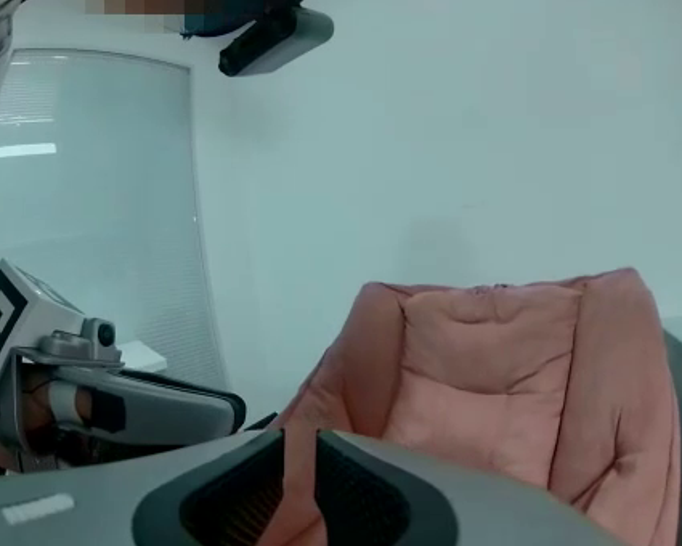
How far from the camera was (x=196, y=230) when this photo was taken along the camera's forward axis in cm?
117.3

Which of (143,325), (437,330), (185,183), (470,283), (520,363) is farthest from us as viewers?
(185,183)

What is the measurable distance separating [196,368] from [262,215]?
0.898m

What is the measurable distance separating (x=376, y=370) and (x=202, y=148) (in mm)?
1488

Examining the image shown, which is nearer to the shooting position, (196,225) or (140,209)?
(140,209)

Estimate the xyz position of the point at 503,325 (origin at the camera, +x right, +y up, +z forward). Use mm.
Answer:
(320, -91, 432)

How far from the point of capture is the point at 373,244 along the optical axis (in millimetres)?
902

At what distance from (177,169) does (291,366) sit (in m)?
1.248

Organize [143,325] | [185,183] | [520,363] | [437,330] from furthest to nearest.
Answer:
[185,183] > [143,325] > [437,330] > [520,363]

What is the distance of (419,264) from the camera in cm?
80.8

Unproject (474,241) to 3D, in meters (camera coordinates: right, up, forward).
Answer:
(0.401, 0.102, 0.707)

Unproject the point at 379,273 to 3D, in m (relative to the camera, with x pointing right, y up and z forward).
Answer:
(0.140, -0.001, 0.890)

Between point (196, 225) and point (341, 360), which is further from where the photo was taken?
point (196, 225)

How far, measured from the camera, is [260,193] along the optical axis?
1.267 m

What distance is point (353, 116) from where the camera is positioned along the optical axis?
908mm

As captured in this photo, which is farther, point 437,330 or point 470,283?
point 470,283

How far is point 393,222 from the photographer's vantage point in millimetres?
852

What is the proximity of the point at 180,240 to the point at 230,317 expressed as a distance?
19.71 inches

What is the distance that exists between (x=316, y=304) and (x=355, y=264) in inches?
10.55

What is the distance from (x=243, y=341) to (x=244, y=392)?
0.320 metres

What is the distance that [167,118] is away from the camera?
108.2cm

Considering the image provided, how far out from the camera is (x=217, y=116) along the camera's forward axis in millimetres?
1322

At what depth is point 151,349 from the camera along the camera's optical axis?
913mm
